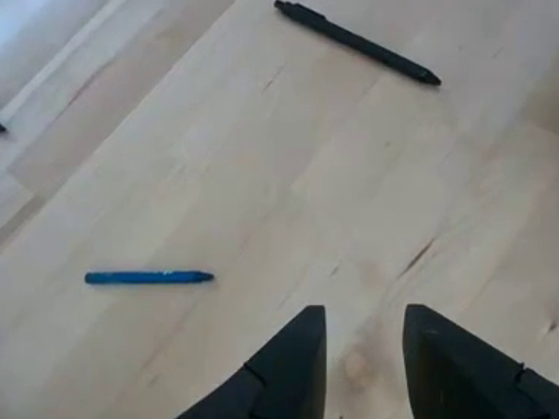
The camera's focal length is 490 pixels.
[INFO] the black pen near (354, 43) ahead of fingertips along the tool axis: 298 mm
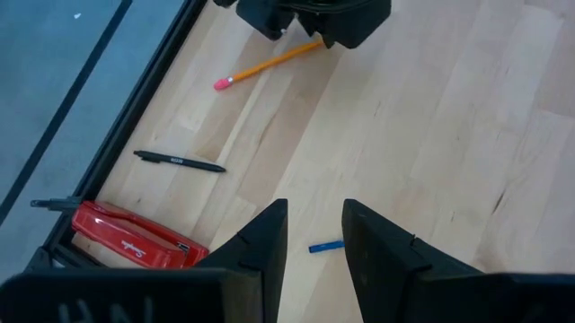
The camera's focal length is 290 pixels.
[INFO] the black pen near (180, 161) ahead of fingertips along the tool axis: 285 mm
